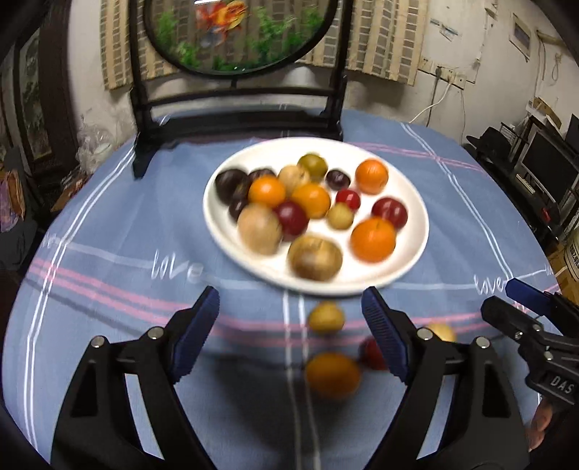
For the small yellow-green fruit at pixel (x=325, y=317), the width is 0.029m.
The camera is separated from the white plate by 0.216m.
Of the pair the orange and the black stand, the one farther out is the black stand.
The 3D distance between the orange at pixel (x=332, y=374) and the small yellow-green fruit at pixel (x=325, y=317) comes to 0.045m.
